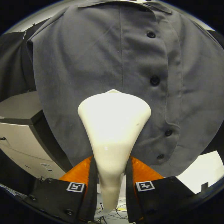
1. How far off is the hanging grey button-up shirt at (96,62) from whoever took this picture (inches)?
5.2 inches
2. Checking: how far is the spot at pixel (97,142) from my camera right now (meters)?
0.122 meters
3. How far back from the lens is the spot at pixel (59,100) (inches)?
6.0 inches
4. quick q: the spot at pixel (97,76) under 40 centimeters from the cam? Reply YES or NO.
YES
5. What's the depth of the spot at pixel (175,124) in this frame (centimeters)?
16.5 centimeters
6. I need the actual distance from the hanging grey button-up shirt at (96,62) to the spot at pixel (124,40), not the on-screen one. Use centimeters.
6.0 centimeters
